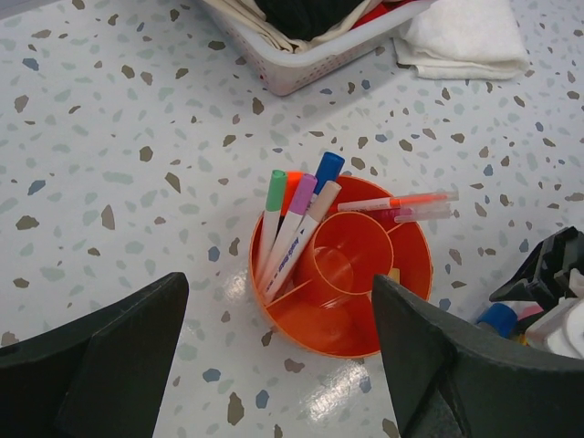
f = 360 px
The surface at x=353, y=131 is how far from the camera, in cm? It's roughly 43.8 cm from the lens.
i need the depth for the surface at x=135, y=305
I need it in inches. About 4.1 in.
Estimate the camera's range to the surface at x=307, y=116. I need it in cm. Estimated at 43.5 cm.
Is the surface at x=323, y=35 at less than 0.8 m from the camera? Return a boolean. true
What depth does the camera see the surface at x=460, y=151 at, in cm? About 45.5 cm from the camera.
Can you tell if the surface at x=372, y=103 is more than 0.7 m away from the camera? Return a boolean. false
